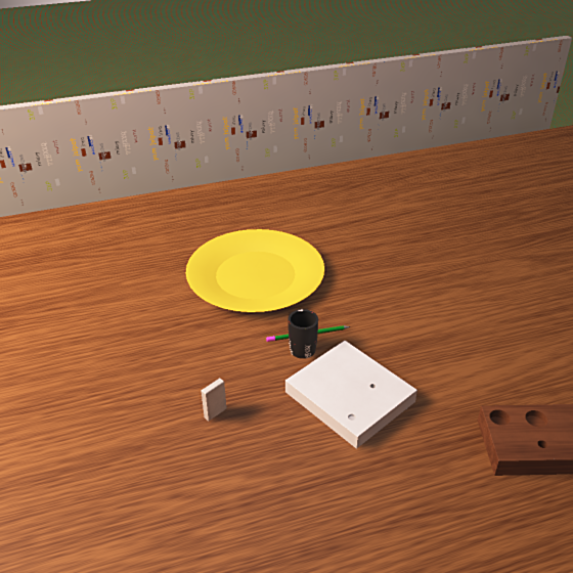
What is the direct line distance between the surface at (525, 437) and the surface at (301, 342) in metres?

0.348

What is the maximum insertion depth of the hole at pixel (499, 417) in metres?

0.014

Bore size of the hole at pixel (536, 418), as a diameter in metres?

0.030

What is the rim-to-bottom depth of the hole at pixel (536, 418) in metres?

0.011

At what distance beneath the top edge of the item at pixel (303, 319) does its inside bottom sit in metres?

0.061

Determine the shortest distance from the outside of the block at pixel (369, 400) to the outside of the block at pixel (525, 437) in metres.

0.091

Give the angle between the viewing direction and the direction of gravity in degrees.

52

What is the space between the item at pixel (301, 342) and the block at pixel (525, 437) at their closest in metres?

0.264

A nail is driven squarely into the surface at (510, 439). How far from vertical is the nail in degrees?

0

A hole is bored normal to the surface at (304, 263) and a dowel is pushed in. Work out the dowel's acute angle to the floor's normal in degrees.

17

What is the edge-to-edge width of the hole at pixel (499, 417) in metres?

0.028

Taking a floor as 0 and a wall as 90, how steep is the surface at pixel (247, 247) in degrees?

17

